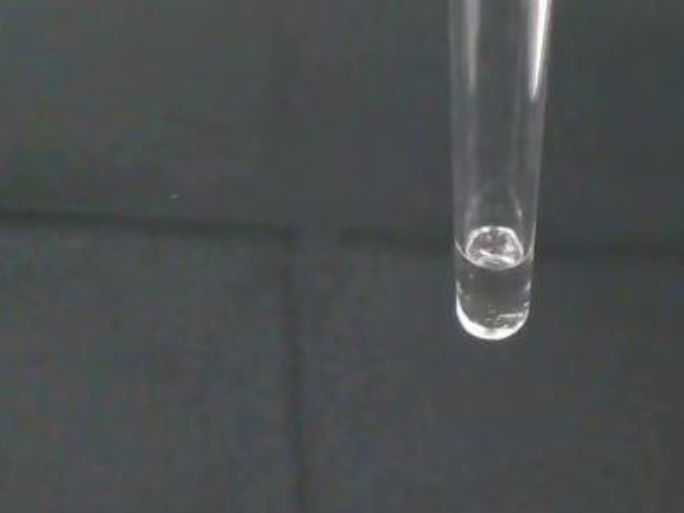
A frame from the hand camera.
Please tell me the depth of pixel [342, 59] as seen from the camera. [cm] 62.1 centimetres
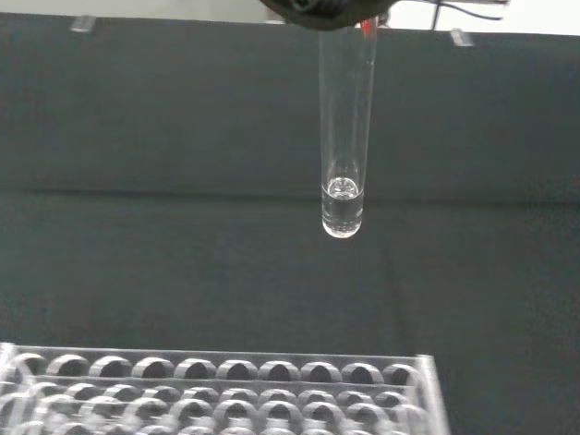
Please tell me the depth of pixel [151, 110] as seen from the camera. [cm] 60.5 centimetres
